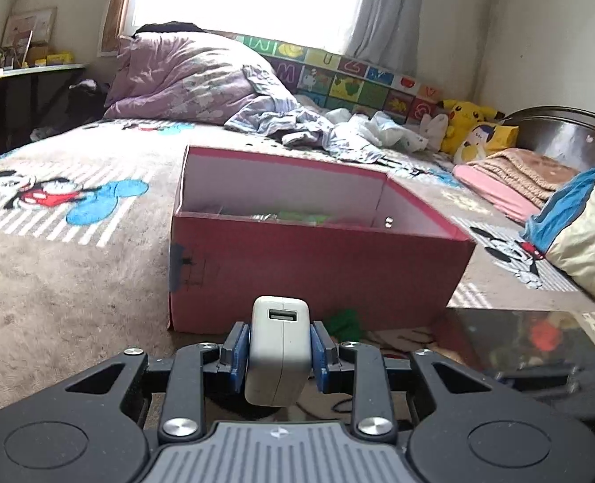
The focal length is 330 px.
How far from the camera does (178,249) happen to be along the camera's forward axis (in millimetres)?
218

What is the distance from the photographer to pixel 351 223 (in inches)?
18.80

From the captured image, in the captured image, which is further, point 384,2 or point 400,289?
point 384,2

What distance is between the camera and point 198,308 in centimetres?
24.7

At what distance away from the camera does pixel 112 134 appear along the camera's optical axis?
79.6 cm

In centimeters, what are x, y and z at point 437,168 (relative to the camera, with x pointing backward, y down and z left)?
(-133.8, -32.2, -61.4)

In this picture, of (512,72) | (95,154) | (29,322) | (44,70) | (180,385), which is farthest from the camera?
(512,72)

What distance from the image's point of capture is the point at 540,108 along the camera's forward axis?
1.267 m

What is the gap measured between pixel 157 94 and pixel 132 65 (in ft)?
0.698

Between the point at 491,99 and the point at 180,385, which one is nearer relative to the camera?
the point at 180,385

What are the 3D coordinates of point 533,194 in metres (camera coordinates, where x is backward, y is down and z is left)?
(-0.895, -0.162, -0.791)

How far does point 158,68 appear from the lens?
3.545 feet

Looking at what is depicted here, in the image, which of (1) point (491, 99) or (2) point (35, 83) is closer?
(2) point (35, 83)

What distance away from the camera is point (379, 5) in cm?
142.8

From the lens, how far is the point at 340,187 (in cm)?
44.9

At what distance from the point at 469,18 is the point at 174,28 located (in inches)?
70.05

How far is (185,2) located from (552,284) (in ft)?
6.455

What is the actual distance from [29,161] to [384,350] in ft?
2.432

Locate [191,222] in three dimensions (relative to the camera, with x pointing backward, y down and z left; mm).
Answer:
(-211, -13, 70)

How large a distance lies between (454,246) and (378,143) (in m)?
1.222

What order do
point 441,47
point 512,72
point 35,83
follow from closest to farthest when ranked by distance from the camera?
1. point 35,83
2. point 512,72
3. point 441,47

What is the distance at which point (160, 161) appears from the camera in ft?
2.113

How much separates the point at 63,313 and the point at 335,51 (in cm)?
179.7
